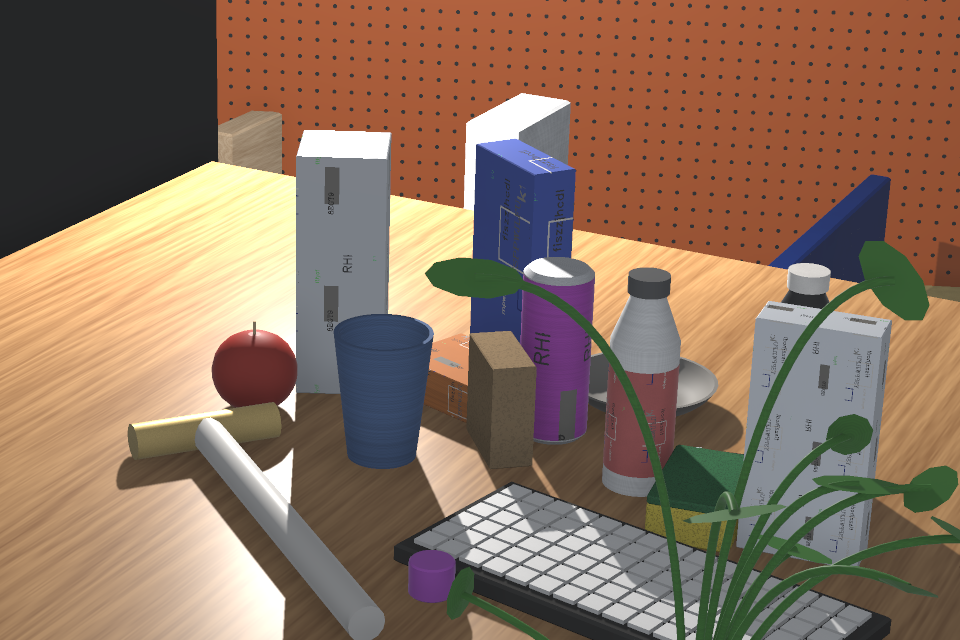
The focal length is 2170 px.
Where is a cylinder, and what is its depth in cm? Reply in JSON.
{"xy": [430, 575], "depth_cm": 138.7}
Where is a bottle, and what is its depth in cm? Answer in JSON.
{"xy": [651, 378], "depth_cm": 151.7}
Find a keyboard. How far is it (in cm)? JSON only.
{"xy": [608, 573], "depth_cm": 140.5}
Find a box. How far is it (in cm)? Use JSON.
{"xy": [805, 415], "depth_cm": 143.0}
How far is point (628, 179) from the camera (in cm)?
388.8
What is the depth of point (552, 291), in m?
1.580
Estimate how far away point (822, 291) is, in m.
1.537
